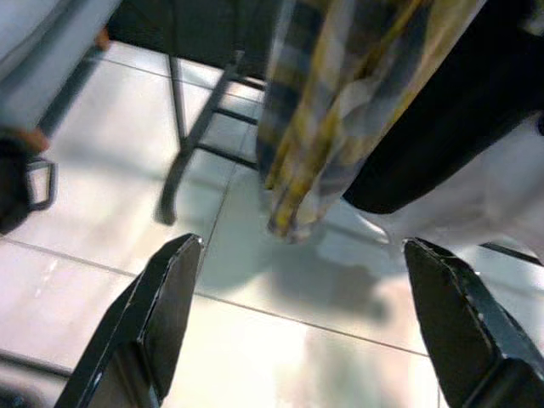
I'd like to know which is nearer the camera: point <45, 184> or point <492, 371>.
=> Point <492, 371> sits closer.
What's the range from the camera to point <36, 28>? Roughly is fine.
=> It's 61 centimeters away.
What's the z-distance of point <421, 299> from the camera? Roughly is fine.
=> 10 centimeters, roughly.
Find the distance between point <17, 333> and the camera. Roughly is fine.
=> Roughly 61 centimeters from the viewpoint.
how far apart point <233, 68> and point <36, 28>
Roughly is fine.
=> ~41 centimeters
